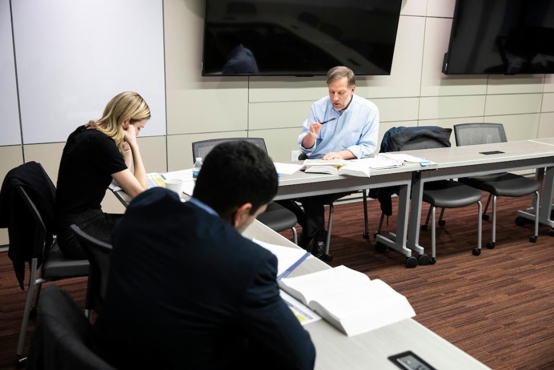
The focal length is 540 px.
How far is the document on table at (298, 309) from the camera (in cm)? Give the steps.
Endpoints: (280, 290), (320, 319)
Real size ≈ 15.7 cm
Size in pixels = √((320 − 280)² + (319 − 290)²) = 49 px
Distance = focal length × real size ÷ size in pixels = 540 × 15.7 ÷ 49 = 173.0 cm
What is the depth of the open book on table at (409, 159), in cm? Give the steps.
Endpoints: (377, 155), (432, 162)
Real size ≈ 39.0 cm
Size in pixels = √((432 − 377)² + (162 − 155)²) = 55 px
Distance = focal length × real size ÷ size in pixels = 540 × 39.0 ÷ 55 = 382.9 cm
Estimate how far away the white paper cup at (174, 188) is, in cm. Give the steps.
Endpoints: (180, 179), (180, 197)
Real size ≈ 9.9 cm
Size in pixels = 197 − 179 = 18 px
Distance = focal length × real size ÷ size in pixels = 540 × 9.9 ÷ 18 = 297.0 cm
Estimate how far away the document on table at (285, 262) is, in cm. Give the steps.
Endpoints: (253, 238), (280, 280)
Real size ≈ 18.7 cm
Size in pixels = √((280 − 253)² + (280 − 238)²) = 50 px
Distance = focal length × real size ÷ size in pixels = 540 × 18.7 ÷ 50 = 202.0 cm
